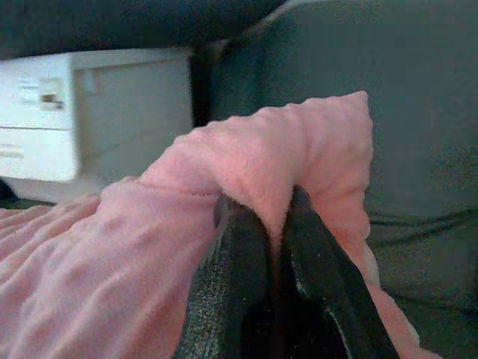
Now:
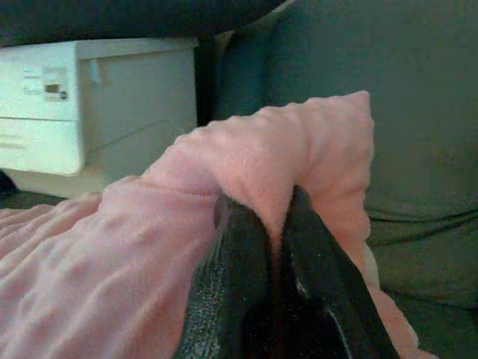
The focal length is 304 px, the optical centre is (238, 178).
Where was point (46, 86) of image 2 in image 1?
[43, 96]
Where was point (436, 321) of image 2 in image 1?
[435, 325]
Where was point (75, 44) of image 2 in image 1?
[69, 56]
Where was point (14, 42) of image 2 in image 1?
[12, 55]
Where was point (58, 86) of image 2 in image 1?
[54, 96]
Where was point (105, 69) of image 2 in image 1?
[100, 79]
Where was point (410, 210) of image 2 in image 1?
[406, 213]
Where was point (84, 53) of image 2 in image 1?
[78, 64]
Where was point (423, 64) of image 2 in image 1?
[413, 68]
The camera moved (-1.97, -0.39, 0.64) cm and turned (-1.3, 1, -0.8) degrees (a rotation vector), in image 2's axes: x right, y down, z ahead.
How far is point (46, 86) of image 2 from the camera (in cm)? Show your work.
In image 1: (43, 96)
Lens distortion: small
With the camera's turn undone = (43, 96) rotated by (1.3, -1, 0.8) degrees = (35, 85)
Shift in x = 35 - 46 = -11 px
Pixels from centre = 35 - 238 = -203 px
Depth = (focal length * move right - pixels from centre * move ahead) / shift = (304 * (-1.97) - (-203) * 0.64) / (-11) = (-598.88 - (-129.92)) / (-11) = -468.96 / (-11) = 42.6 cm
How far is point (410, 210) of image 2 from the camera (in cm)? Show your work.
In image 1: (406, 213)
Lens distortion: small
With the camera's turn undone = (406, 213) rotated by (1.3, -1, 0.8) degrees = (398, 208)
Shift in x = 398 - 410 = -12 px
Pixels from centre = 398 - 238 = 160 px
Depth = (focal length * move right - pixels from centre * move ahead) / shift = (304 * (-1.97) - 160 * 0.64) / (-12) = (-598.88 - 102.4) / (-12) = -701.28 / (-12) = 58.4 cm
